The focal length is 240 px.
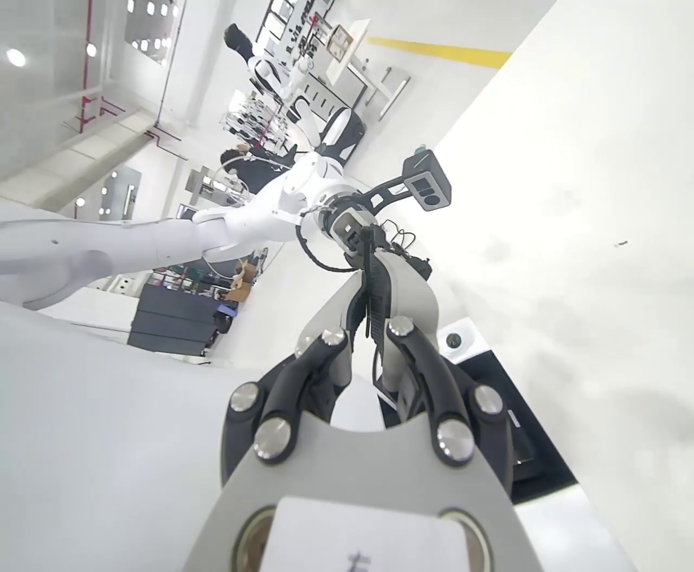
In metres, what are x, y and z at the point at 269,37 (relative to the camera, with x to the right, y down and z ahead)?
(-1.955, -4.576, 4.812)

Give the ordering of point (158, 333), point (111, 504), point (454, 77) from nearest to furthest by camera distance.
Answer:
point (111, 504) → point (454, 77) → point (158, 333)

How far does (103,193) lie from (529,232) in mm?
7577

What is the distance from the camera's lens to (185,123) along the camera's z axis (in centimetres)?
555.3

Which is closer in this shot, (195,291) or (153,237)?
(153,237)

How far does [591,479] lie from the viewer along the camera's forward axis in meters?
0.252

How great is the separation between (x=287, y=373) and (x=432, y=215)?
548 millimetres

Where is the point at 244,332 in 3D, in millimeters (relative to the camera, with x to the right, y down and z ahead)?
(-1975, 1035, 3841)

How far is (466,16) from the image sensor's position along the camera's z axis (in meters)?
2.032

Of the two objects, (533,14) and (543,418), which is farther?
(533,14)

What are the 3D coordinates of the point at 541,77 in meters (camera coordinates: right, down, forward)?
(0.335, -0.369, 0.468)

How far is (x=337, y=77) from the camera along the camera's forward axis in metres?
2.288

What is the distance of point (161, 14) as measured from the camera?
4867 mm

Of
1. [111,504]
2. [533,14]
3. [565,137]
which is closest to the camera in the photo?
[111,504]

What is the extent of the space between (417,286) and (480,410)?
0.159 ft

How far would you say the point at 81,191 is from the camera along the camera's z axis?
4.514 m

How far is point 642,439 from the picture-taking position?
0.236m

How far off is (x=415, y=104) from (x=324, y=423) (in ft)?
8.828

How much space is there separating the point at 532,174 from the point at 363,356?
1.381 metres

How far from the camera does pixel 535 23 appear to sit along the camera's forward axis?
142.1 centimetres

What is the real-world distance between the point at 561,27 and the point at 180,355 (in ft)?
19.290

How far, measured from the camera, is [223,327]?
464.9 cm

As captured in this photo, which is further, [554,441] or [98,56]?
[98,56]
